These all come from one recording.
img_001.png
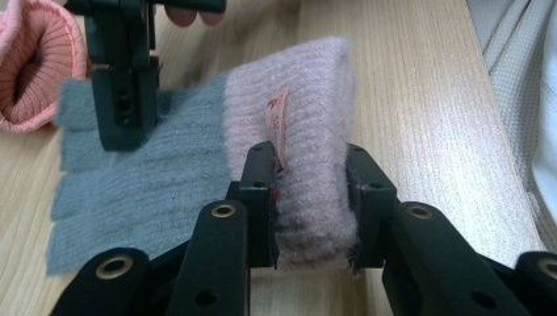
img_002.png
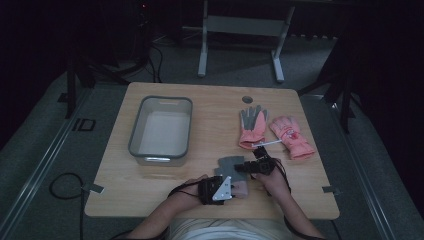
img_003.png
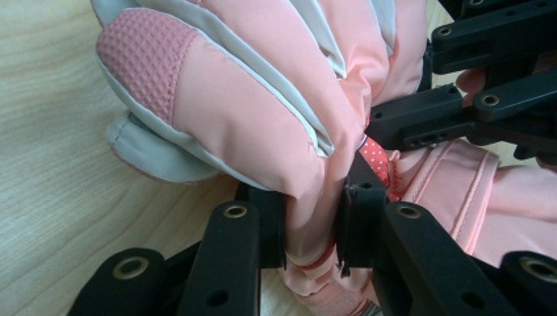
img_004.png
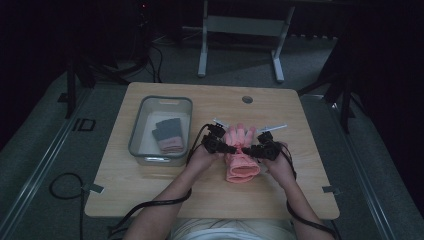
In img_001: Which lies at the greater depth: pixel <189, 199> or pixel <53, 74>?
Pixel <53, 74>.

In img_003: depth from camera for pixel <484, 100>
Approximately 0.097 m.

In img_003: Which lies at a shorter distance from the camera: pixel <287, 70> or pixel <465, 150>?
Pixel <287, 70>.

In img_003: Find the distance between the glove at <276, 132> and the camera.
Approximately 0.073 m.

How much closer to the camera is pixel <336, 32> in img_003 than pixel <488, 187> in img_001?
0.027 m.

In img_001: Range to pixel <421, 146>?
Approximately 0.117 m.

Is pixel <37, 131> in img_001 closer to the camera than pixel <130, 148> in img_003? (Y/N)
N.

